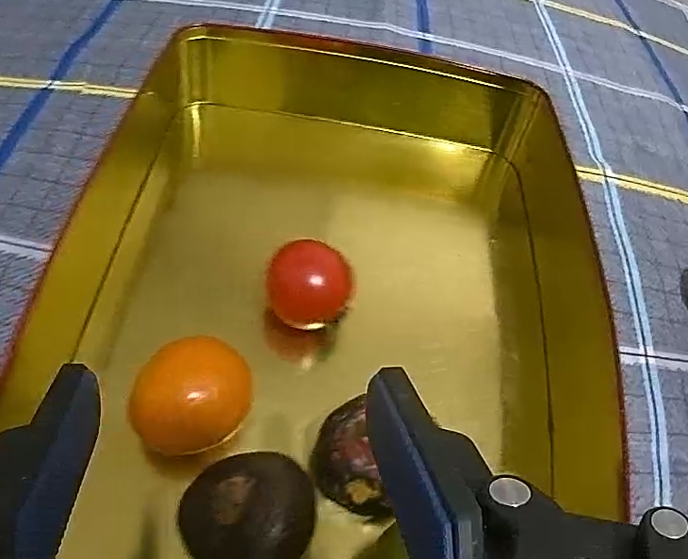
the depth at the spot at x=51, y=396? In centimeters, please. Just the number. 9.3
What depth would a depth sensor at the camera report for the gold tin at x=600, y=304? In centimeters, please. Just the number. 18.4
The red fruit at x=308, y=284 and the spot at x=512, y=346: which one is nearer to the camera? red fruit at x=308, y=284
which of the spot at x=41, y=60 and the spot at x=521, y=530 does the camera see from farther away spot at x=41, y=60
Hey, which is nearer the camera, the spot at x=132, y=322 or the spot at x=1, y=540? spot at x=1, y=540
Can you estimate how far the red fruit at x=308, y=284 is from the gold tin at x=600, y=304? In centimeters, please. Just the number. 10.1
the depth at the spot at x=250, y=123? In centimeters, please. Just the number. 27.3
